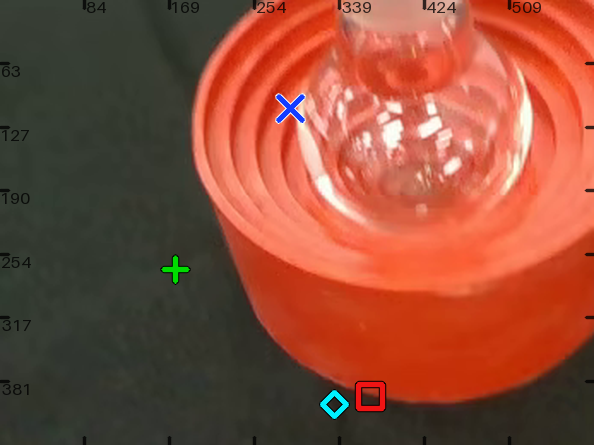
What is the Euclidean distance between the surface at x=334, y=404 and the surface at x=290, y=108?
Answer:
6.8 cm.
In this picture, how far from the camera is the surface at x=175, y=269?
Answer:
26.5 cm.
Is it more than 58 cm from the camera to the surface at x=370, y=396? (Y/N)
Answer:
N.
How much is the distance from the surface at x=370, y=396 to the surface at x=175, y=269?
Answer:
6.1 cm.
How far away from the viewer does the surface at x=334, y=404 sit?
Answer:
23.7 cm.
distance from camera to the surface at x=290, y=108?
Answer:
24.1 cm.
